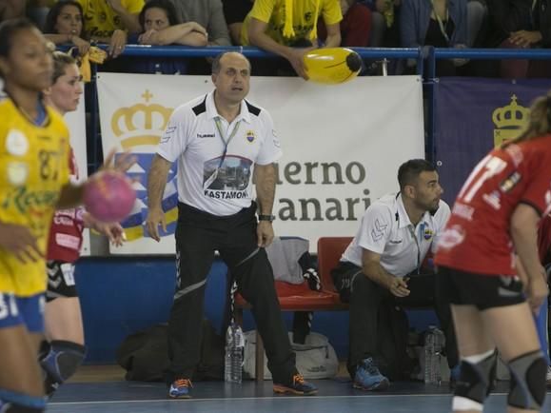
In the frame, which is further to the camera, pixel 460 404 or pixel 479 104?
pixel 479 104

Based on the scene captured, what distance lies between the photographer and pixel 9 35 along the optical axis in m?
9.46

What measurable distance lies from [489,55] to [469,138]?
71 cm

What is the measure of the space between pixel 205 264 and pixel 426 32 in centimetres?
503

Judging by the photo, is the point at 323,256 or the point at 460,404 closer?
the point at 460,404

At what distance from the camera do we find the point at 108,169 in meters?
10.1

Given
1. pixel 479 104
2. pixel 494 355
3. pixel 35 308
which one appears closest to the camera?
pixel 35 308

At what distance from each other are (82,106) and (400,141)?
2706 mm

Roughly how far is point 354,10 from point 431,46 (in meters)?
0.94

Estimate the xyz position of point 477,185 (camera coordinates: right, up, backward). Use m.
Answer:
(0.89, 0.09, -10.82)

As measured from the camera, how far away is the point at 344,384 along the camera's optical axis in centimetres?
1792

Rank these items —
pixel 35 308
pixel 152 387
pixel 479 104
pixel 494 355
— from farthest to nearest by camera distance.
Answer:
pixel 479 104
pixel 152 387
pixel 494 355
pixel 35 308

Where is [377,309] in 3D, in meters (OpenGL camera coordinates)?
(0.74, -0.75, -17.97)

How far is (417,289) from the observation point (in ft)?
58.7

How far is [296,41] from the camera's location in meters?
20.2

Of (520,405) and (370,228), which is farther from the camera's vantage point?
(370,228)

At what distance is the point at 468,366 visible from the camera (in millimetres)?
11012

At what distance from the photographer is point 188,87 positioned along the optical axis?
1964 centimetres

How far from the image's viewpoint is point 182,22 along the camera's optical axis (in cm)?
2064

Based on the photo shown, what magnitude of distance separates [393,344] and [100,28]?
4.11 m

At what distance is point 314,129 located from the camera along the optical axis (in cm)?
2008

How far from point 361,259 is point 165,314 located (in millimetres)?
2486

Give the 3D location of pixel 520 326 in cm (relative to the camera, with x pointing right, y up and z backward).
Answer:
(106, -52, -1062)
